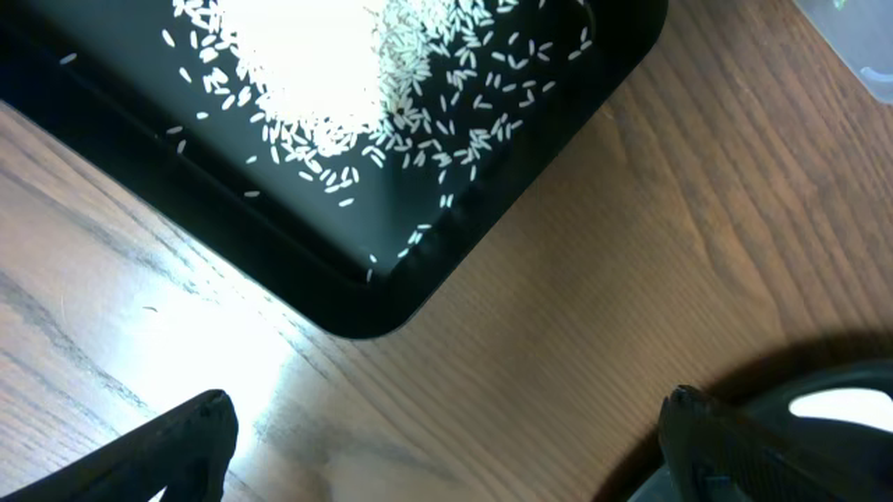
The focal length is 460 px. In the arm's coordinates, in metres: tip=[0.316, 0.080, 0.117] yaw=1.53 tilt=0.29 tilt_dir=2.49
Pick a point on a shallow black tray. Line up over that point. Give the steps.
Shallow black tray: at (76, 98)
Going straight down, the gripper lands at: (406, 275)
Offset right in the picture: about -0.126 m
Offset up in the picture: about 0.072 m
Picture right, in the arm's axes = (cos(yaw), sin(yaw)) = (cos(1.53), sin(1.53)) = (0.041, 0.999)
Picture up, in the arm's axes = (-sin(yaw), cos(yaw)) = (-0.999, 0.041)
Move = offset right * picture right + offset up * picture up = -0.126 * (0.041, 0.999) + 0.072 * (-0.999, 0.041) = (-0.077, -0.123) m
New position = tip + move = (0.316, 0.080) + (-0.077, -0.123) = (0.239, -0.043) m
Distance to move = sqrt((-0.077)^2 + (-0.123)^2) = 0.145 m
Lined up already (within 0.02 m)? 0.145 >= 0.02, so no
